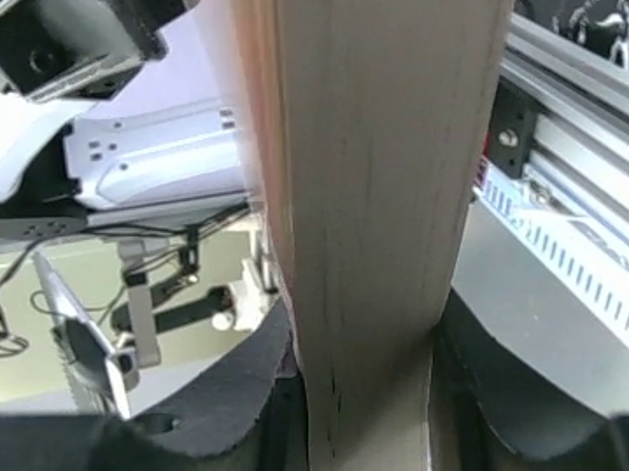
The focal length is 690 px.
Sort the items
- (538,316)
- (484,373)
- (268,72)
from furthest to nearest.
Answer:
(538,316) > (484,373) > (268,72)

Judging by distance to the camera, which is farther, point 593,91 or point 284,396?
point 593,91

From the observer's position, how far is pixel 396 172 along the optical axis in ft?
0.27

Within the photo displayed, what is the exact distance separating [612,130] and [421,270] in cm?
38.5

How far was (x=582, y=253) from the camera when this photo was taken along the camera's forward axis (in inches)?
18.77

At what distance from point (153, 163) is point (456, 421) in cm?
48.9

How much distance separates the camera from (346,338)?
10.0cm

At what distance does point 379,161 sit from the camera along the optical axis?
7.9 cm

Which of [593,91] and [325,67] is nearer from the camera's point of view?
[325,67]

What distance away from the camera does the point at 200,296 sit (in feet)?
5.35

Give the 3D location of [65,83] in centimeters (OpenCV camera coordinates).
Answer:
(-6.7, -4.2, 19.1)

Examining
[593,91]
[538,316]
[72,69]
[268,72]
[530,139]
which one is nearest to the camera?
[268,72]

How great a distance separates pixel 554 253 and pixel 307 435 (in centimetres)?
44.6

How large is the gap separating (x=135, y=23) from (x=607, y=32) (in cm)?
35.5

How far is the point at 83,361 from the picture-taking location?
81.3 cm

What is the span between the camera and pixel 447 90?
0.250 ft

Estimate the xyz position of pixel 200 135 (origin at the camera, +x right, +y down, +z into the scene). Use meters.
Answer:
(-0.087, -0.078, 0.541)

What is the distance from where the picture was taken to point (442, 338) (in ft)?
0.34

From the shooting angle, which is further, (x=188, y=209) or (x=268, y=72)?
(x=188, y=209)

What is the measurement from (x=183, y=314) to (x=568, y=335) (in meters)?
1.16

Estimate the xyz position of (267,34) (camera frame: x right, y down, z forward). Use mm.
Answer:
(-4, -19, 63)

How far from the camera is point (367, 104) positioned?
0.07 m
